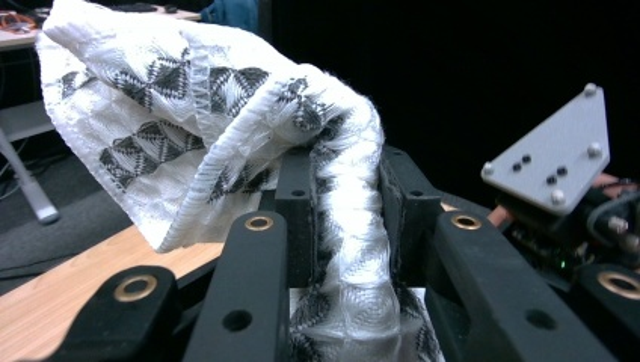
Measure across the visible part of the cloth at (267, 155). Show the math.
Actual span: about 7.2 cm
Opposite edges: (198, 242), (331, 76)
Span in pixels = sqrt((331 - 198)^2 + (242 - 76)^2) = 213 px
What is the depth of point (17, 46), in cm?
111.0
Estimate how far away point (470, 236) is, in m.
0.070
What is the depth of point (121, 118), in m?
0.104
